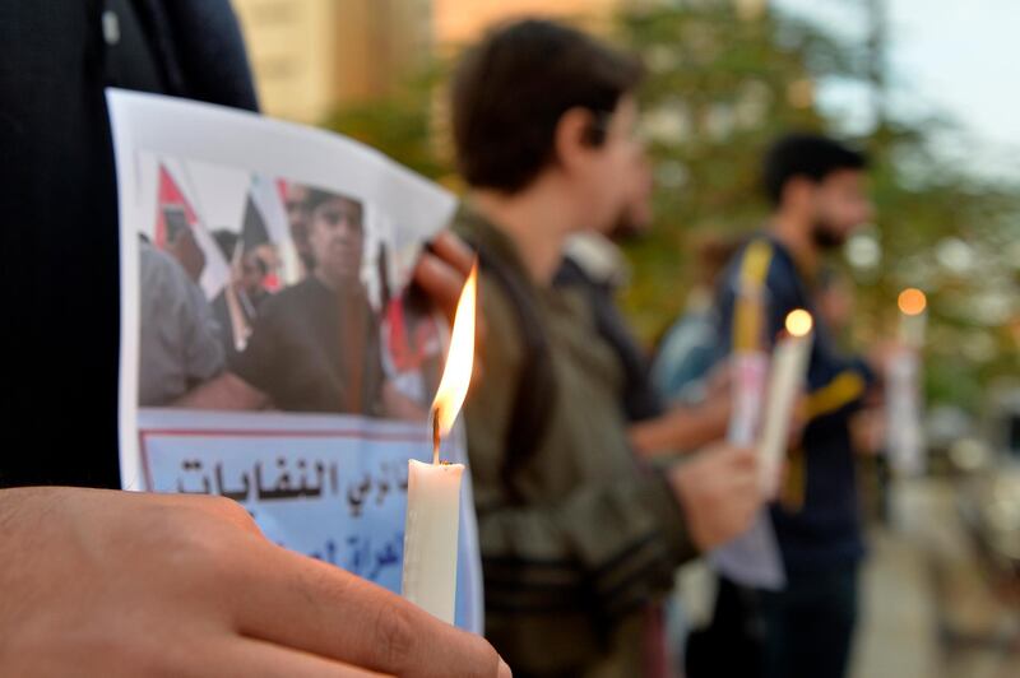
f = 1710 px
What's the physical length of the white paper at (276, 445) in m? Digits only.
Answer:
0.31
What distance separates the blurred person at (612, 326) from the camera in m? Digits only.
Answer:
2.44
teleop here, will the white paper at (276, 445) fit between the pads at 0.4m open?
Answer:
Yes.
